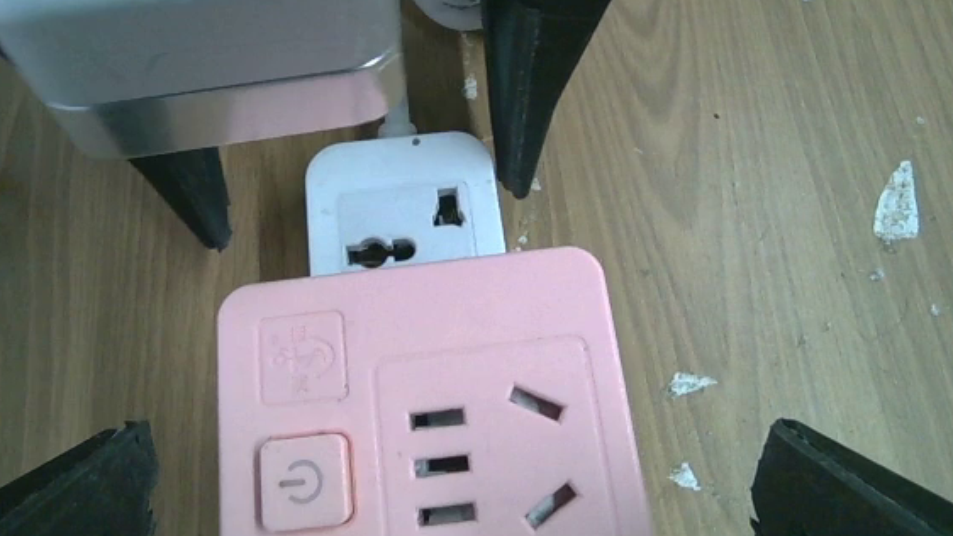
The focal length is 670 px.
<question>In a depth map where nearer surfaces are rendered brighter, which of the pink plug block at x=433, y=443 or the white socket strip would appear brighter?</question>
<answer>the pink plug block</answer>
<question>Using top-left origin pixel coordinates, which of the white socket strip or the pink plug block at x=433, y=443 has the minimum vertical coordinate?</question>
<answer>the white socket strip</answer>
